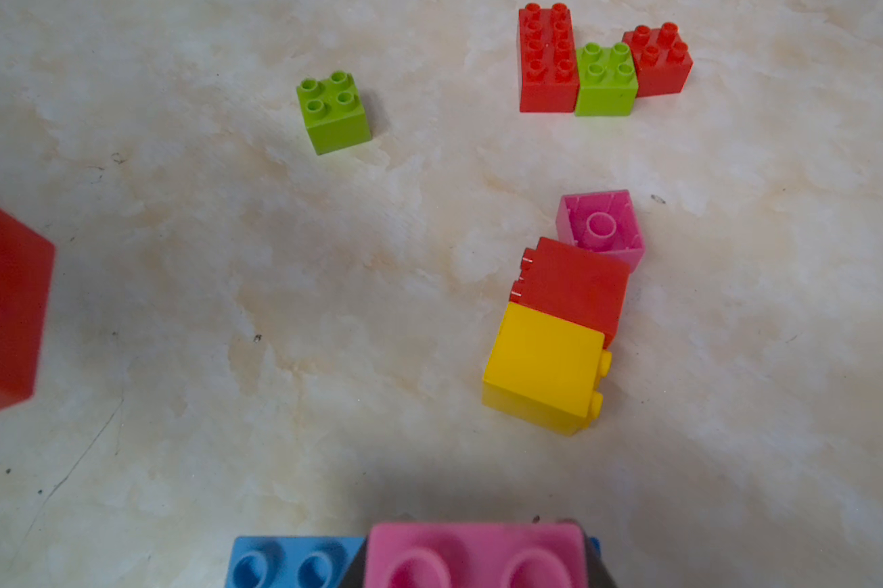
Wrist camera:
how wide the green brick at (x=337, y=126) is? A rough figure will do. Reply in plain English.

About 3 centimetres, judging by the image.

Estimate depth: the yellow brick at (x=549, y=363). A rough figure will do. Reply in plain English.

Its depth is about 17 centimetres.

